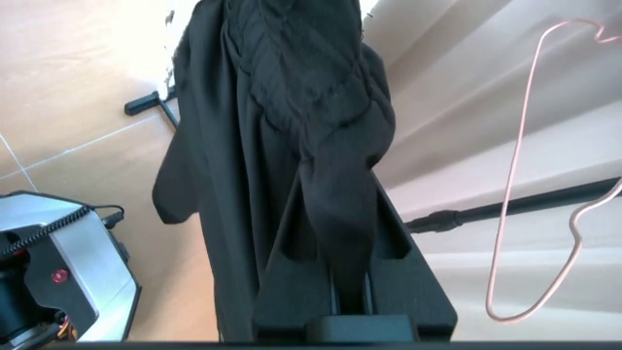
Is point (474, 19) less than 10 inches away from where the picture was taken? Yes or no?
No
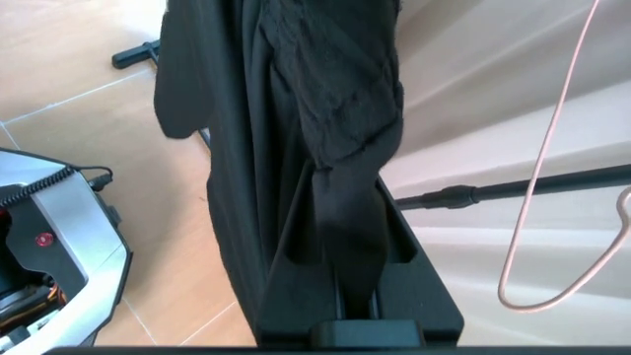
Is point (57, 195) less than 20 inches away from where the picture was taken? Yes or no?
No
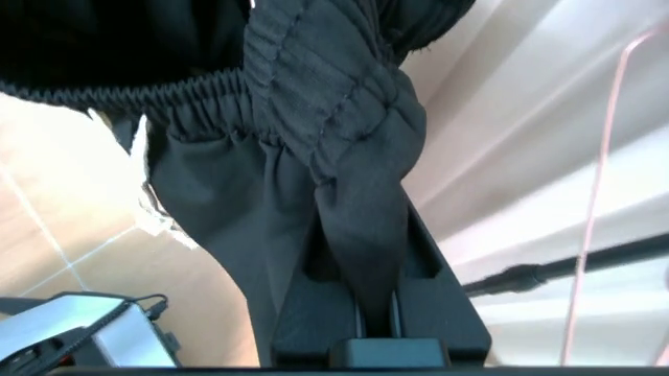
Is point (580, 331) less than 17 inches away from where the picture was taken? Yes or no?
No
